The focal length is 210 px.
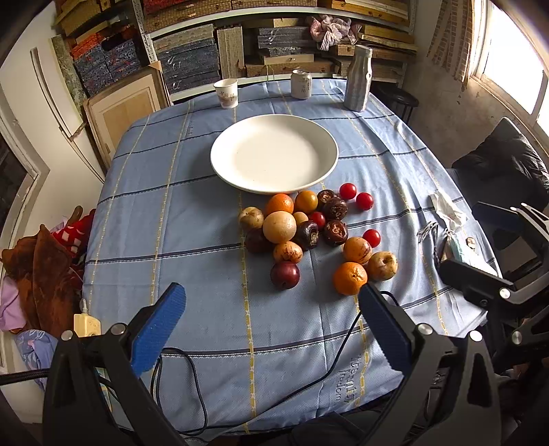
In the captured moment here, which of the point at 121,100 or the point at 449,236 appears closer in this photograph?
the point at 449,236

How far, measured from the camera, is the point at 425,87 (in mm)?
1061

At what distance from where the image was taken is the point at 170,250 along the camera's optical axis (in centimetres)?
33.4

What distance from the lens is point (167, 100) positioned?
1.078 m

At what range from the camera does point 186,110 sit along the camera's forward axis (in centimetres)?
58.8

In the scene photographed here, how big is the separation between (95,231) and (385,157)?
68.6 centimetres

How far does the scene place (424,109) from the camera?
1.183 metres

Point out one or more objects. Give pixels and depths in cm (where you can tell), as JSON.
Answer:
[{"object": "blue checked tablecloth", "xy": [178, 213], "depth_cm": 37.3}, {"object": "bare white plate", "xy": [274, 152], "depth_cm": 43.0}, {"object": "dark chair", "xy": [507, 161]}]

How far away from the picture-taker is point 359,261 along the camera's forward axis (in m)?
0.278

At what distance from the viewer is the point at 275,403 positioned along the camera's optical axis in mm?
205

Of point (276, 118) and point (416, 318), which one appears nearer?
point (416, 318)

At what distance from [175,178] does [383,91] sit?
1.656 metres

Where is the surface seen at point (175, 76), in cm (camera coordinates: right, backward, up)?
(-65.1, -105.0, 101.3)

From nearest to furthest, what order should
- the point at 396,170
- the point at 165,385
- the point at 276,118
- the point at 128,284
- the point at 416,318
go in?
the point at 165,385 < the point at 416,318 < the point at 128,284 < the point at 396,170 < the point at 276,118

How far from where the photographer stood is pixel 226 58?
3.446 feet

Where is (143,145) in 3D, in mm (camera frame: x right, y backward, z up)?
(-372, -501, 236)

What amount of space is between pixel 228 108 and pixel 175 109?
0.684ft

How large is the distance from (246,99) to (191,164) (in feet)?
1.070
